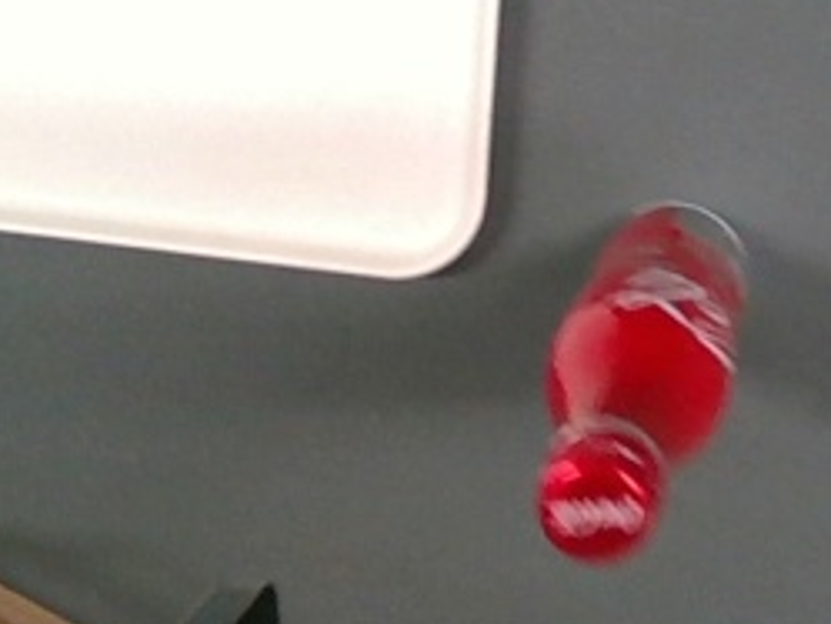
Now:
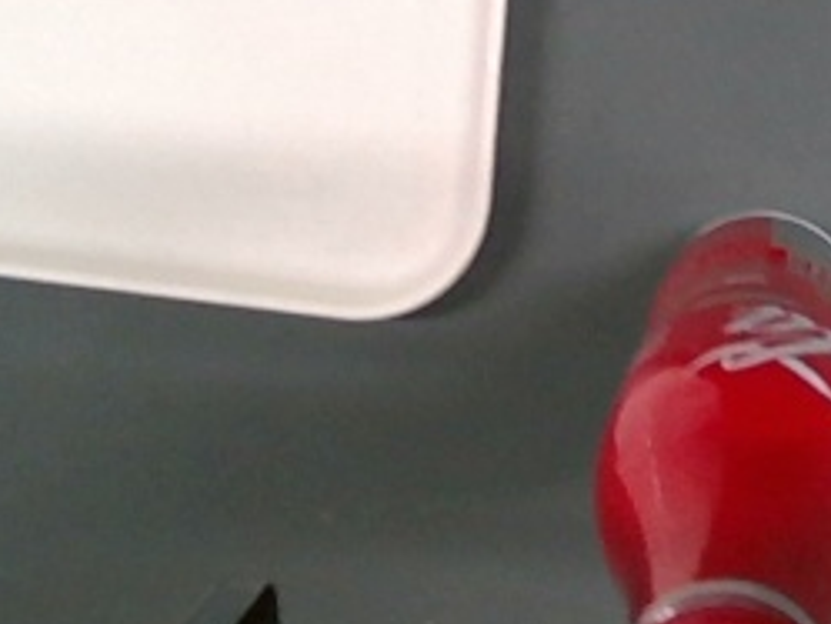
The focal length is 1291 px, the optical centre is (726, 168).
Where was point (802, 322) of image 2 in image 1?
[677, 278]
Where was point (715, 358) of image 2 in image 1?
[616, 300]
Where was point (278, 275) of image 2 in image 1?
[339, 247]
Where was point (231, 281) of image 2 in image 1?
[306, 252]
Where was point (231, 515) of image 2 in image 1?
[307, 415]
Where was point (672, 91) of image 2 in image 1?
[610, 120]
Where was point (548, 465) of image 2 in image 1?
[529, 378]
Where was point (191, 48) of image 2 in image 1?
[277, 91]
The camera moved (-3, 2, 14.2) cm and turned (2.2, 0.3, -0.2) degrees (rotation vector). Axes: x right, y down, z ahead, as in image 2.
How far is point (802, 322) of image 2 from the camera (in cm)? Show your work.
Same point in image 1: (677, 278)
Lens distortion: small
Corrected for the turn = (677, 278) rotated by (-2.2, -0.3, 0.2) degrees = (670, 328)
Shift in x = 670 − 802 = -132 px
Pixels from centre = 670 − 726 = -56 px
Depth = (focal length × move right − pixels from centre × move ahead) ÷ shift = (1291 × (-3) − (-56) × 14.2) ÷ (-132) = (-3873 − (-795.2)) ÷ (-132) = -3077.8 ÷ (-132) = 23.3 cm
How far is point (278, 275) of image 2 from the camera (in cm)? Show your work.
Same point in image 1: (339, 247)
Lens distortion: small
Corrected for the turn = (339, 247) rotated by (-2.2, -0.3, 0.2) degrees = (330, 296)
Shift in x = 330 − 278 = 52 px
Pixels from centre = 330 − 726 = -396 px
Depth = (focal length × move right − pixels from centre × move ahead) ÷ shift = (1291 × (-3) − (-396) × 14.2) ÷ 52 = (-3873 − (-5623.2)) ÷ 52 = 1750.2 ÷ 52 = 33.7 cm
